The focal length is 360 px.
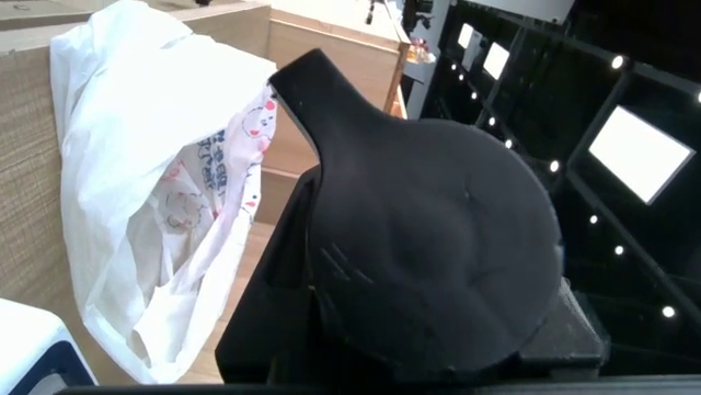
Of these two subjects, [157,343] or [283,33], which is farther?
[283,33]

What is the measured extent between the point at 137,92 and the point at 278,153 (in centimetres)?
55.3

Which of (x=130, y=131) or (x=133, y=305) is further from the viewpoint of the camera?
(x=133, y=305)

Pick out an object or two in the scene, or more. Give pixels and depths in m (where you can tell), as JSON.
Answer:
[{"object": "bag", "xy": [153, 165], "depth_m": 0.216}, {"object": "black pack", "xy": [439, 241]}]

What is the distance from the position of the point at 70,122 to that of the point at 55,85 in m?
0.022

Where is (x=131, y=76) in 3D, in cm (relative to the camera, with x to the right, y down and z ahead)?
(-13.9, -7.7, 22.7)

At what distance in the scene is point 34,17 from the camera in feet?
0.982

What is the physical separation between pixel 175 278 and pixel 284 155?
43.4 cm

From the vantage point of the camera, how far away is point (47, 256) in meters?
0.242

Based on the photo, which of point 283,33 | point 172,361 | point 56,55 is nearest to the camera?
point 56,55

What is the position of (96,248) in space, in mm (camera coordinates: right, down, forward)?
(-148, 30, 208)

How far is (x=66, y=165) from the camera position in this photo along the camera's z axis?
219mm

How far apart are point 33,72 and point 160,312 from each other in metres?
0.237

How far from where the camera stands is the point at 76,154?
216 millimetres

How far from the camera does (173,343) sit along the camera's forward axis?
310mm

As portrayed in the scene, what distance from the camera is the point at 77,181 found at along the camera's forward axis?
0.213 metres

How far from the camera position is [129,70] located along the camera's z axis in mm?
227

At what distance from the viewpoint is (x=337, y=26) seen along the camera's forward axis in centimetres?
65.6
